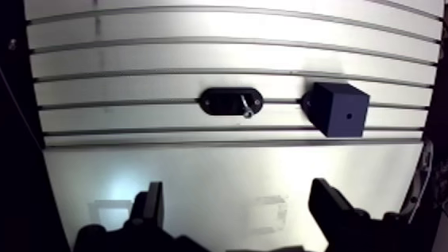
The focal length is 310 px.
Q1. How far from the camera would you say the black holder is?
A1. 47.8 centimeters.

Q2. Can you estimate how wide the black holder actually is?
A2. 4.5 centimeters.

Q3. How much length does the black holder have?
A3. 10.9 centimeters.

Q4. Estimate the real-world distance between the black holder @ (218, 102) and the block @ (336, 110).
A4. 19.0 centimeters.

